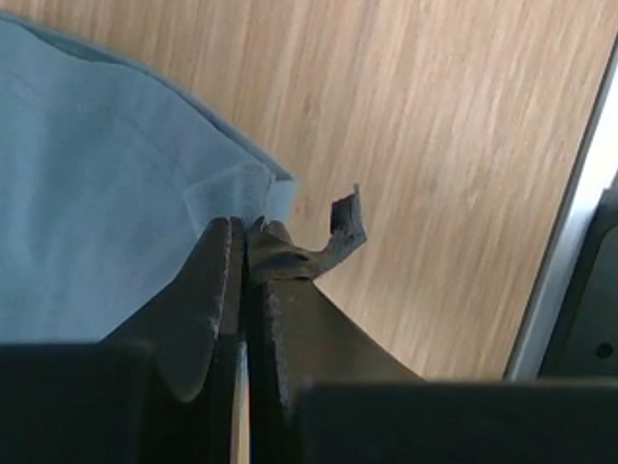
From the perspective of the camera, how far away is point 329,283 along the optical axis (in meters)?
0.28

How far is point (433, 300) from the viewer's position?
11.10 inches

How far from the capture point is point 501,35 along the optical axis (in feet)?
0.81

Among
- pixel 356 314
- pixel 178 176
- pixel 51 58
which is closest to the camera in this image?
pixel 51 58

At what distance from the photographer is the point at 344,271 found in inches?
10.86

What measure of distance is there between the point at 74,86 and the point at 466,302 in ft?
0.52

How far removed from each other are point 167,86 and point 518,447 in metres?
0.23

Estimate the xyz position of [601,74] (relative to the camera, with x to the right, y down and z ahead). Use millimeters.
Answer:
(97, -52, 252)

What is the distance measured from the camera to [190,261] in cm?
12.0

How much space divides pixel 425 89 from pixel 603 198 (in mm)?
74

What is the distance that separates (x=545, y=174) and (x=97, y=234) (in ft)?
0.52

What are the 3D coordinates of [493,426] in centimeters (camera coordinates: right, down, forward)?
(0.8, 0.8, 3.4)

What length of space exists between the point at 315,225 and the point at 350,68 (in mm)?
56

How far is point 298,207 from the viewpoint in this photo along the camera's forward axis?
0.27 m

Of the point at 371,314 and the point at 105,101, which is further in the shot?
the point at 371,314

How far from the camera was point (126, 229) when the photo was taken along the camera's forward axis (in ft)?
0.87

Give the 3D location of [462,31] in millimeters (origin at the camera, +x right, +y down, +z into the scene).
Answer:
(50, -65, 245)

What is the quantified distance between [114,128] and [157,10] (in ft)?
0.14

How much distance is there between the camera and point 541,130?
0.26 metres

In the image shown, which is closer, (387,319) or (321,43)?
(321,43)

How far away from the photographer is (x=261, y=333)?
0.09 metres

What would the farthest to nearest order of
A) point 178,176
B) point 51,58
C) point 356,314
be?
point 356,314
point 178,176
point 51,58

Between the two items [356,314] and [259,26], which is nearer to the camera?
[259,26]
